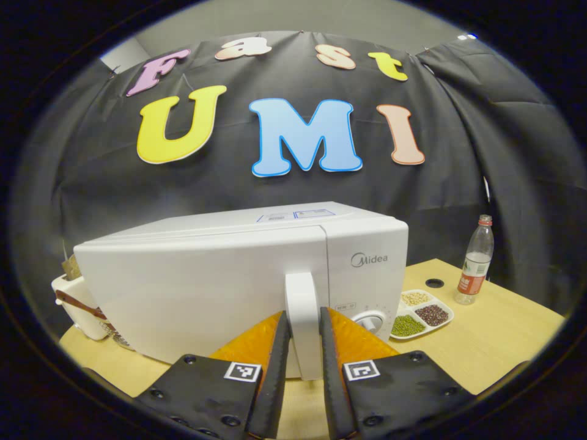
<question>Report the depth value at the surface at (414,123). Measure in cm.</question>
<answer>62.6 centimeters.</answer>
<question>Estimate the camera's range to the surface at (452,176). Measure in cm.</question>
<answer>62.9 centimeters.</answer>
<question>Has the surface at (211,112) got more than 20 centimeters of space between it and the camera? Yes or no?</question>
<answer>Yes.</answer>
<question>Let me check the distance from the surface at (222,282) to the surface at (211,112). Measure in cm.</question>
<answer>64.1 centimeters.</answer>
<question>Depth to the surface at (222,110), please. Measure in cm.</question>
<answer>53.1 centimeters.</answer>
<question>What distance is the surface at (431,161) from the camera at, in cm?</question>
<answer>62.7 centimeters.</answer>
